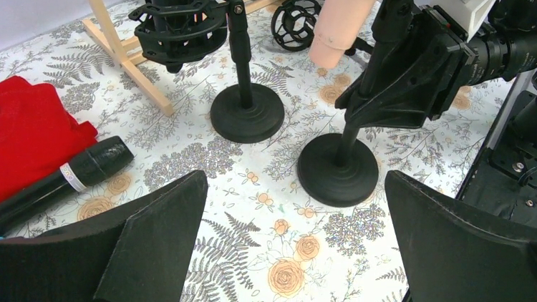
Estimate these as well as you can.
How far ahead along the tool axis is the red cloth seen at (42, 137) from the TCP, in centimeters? 15.5
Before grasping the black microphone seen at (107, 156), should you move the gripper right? No
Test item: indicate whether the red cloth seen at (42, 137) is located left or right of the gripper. left
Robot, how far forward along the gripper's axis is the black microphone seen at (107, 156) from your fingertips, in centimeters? 13.2
